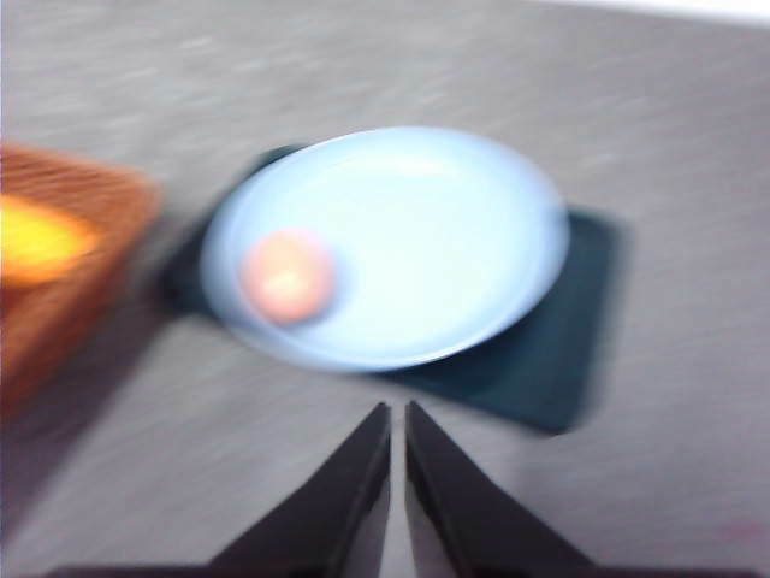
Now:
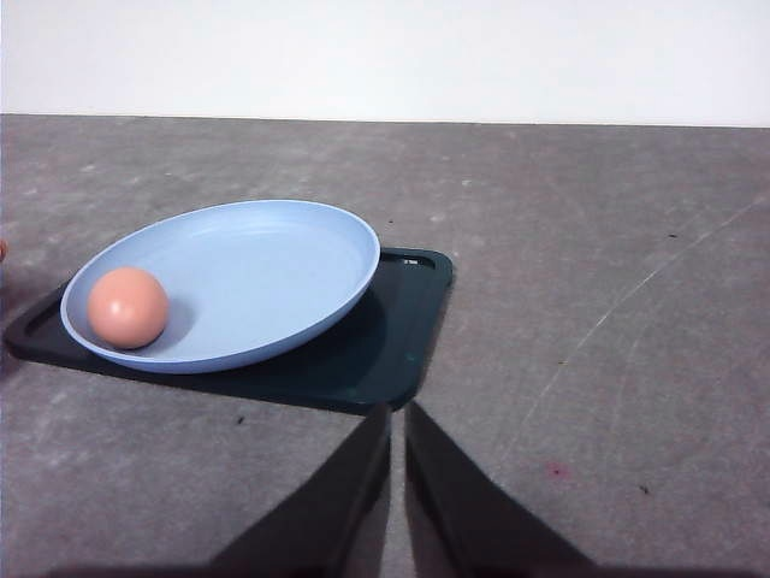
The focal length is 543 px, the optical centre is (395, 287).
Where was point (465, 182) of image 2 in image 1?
[634, 103]
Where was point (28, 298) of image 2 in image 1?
[167, 227]
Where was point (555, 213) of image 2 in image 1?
[748, 165]
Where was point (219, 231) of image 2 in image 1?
[361, 164]
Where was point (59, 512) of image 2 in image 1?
[244, 505]
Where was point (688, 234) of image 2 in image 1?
out of view
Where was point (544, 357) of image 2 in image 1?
[740, 381]
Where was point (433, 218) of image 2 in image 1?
[599, 157]
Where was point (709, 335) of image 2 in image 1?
out of view
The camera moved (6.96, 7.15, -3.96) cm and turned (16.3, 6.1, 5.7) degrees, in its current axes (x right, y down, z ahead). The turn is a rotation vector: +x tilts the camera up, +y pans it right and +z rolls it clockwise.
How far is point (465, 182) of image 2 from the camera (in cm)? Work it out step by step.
Match in image 1: (634, 103)
Lens distortion: small
Corrected for the turn = (634, 103) rotated by (-16.3, -6.1, -5.7) degrees = (546, 250)
Parallax in x = 546 − 465 = 81 px
Pixels from centre = 546 − 395 = 151 px
Depth = (focal length × move right − pixels from centre × move ahead) / parallax = (543 × 6.96 − 151 × (-3.96)) / 81 = (3779.28 − (-597.96)) / 81 = 4377.24 / 81 = 54.0 cm
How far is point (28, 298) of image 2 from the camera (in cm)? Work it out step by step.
Match in image 1: (167, 227)
Lens distortion: small
Corrected for the turn = (167, 227) rotated by (-16.3, -6.1, -5.7) degrees = (94, 411)
Parallax in y = 411 − 298 = 113 px
Pixels from centre = 411 − 287 = 124 px
Depth = (focal length × move down − pixels from centre × move ahead) / parallax = (543 × 7.15 − 124 × (-3.96)) / 113 = (3882.45 − (-491.04)) / 113 = 4373.49 / 113 = 38.7 cm
